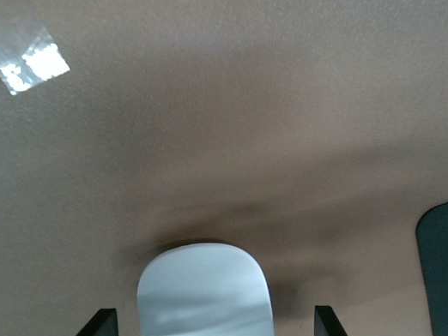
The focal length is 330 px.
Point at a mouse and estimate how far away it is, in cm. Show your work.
Pixel: (204, 304)
Endpoints: (140, 327), (272, 312)
Size in the image = √((272 - 140)² + (327 - 312)²) = 133 px
Actual size ≈ 5.7 cm
Distance = focal length × actual size / size in the image = 330 × 5.7 / 133 = 14.1 cm
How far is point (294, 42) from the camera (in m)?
0.118
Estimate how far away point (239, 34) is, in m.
0.116
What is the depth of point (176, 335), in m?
0.144
